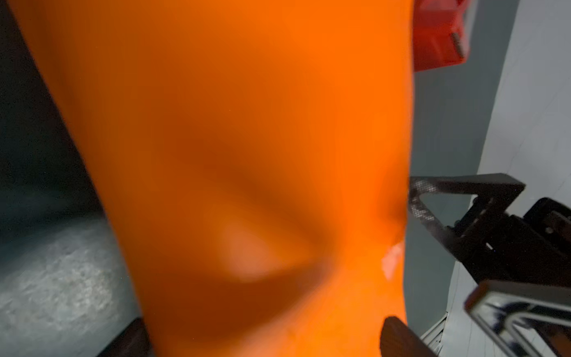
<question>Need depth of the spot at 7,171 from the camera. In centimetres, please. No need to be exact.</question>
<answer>9</answer>
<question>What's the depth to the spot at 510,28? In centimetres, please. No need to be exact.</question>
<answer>57</answer>
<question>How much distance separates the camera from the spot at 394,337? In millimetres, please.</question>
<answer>89</answer>
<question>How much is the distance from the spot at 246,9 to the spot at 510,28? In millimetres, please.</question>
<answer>716</answer>
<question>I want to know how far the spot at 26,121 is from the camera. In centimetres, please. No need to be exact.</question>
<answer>9</answer>
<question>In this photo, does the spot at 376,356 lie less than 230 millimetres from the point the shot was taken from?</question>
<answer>yes</answer>
